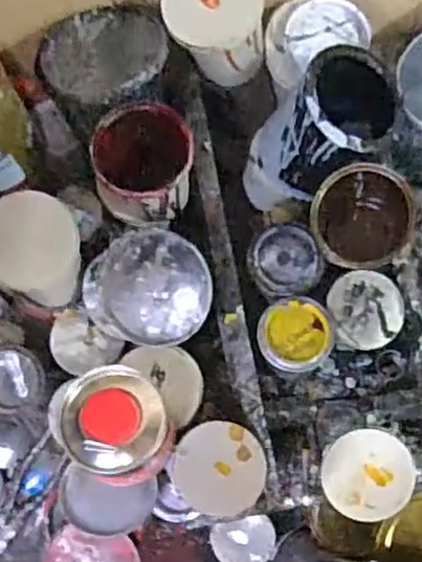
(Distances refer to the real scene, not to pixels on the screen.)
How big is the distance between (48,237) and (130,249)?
0.264ft

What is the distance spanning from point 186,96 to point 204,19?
120mm

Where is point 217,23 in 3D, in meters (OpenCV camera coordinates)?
(0.007, -0.228, 0.662)

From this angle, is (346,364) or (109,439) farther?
(346,364)

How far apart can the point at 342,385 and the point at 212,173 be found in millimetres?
272

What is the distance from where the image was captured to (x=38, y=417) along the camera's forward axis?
71.2cm

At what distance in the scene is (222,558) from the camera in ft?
3.871

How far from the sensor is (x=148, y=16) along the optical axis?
713 millimetres

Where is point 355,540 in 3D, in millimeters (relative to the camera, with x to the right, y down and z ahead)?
(240, 431, 1071)

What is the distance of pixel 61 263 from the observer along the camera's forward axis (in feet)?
2.211

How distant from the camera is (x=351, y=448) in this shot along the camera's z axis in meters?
0.657

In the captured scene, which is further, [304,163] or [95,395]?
[304,163]

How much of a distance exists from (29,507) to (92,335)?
0.720 feet

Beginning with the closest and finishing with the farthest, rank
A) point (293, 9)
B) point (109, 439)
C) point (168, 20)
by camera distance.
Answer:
point (109, 439), point (168, 20), point (293, 9)

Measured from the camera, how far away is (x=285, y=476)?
2.433ft

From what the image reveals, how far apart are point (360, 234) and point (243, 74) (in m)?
0.198

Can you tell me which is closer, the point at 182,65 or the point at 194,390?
the point at 194,390

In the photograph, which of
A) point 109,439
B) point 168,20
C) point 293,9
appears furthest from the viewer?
point 293,9

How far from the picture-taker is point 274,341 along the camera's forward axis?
67.7 cm

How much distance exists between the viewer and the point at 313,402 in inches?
29.88

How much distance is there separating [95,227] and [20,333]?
144mm

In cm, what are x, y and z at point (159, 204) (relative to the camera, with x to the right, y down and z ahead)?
(-4.8, -7.0, 67.8)

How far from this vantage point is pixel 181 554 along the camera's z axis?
1.317 m
